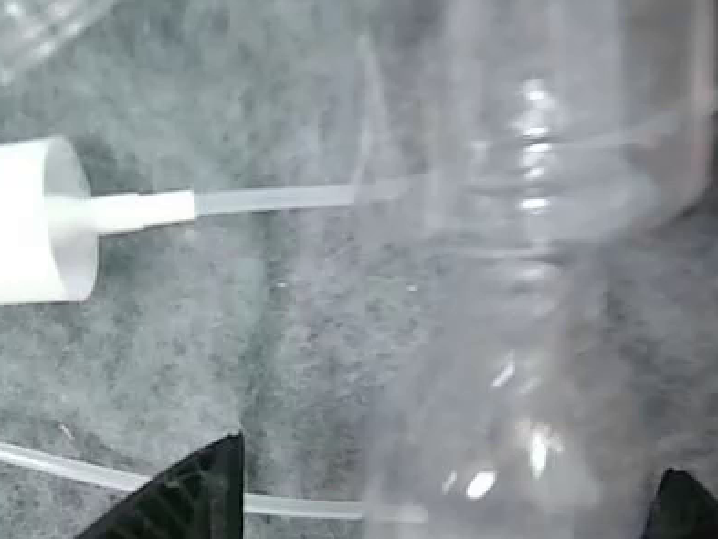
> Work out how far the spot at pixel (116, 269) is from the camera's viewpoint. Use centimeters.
13.0 cm.
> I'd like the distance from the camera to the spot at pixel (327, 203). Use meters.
0.127 m.
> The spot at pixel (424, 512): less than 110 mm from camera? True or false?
False.
